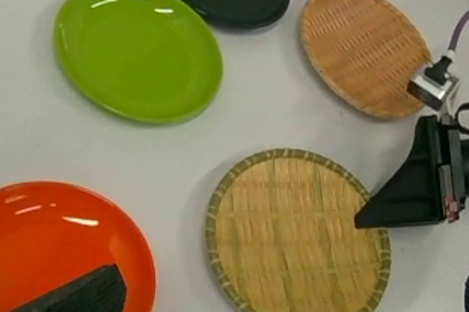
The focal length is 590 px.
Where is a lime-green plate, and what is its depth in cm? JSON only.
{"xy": [134, 47], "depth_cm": 54.1}
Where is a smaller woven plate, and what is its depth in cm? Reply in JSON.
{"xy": [365, 48], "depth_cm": 68.4}
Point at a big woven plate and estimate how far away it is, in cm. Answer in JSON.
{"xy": [291, 260], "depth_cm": 52.1}
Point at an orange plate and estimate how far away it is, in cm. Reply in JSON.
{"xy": [23, 240], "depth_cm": 42.8}
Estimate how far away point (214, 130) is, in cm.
55.3
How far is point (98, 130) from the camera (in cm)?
49.8
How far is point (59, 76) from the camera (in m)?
0.500
